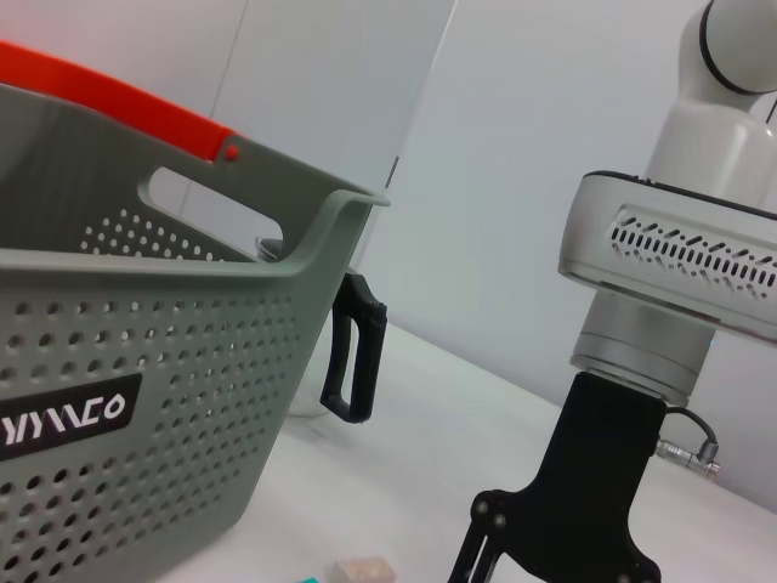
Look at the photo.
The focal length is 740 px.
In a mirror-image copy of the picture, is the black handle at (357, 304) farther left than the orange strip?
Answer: yes
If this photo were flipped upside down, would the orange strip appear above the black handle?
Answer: no
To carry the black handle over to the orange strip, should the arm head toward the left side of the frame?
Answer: yes
